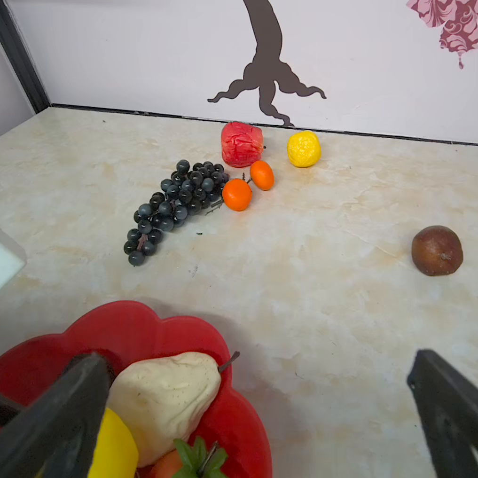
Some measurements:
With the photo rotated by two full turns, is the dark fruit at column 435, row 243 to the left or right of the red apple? Right.
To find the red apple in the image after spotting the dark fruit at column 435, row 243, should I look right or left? Left.
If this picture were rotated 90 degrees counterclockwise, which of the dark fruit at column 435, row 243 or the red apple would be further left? The red apple.
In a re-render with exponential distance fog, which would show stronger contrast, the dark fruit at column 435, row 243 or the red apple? The dark fruit.
